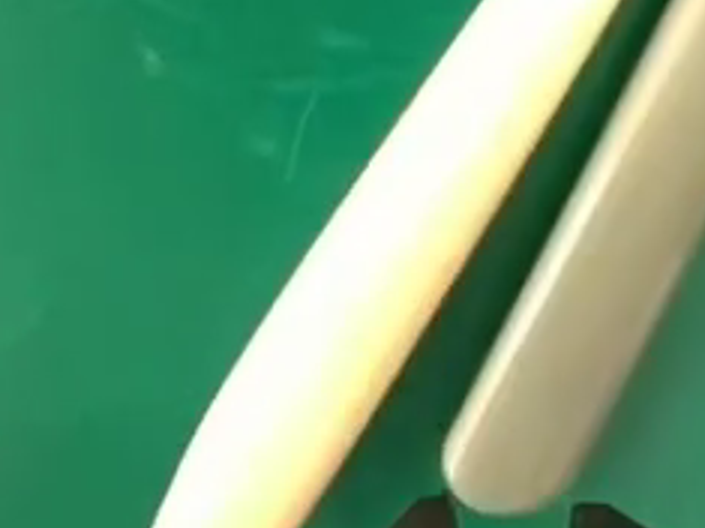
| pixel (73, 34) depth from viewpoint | 12 centimetres |
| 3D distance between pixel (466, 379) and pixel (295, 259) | 3 centimetres |
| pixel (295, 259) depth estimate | 13 centimetres |
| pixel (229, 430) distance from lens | 13 centimetres |
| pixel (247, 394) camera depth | 13 centimetres |
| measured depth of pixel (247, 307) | 14 centimetres |
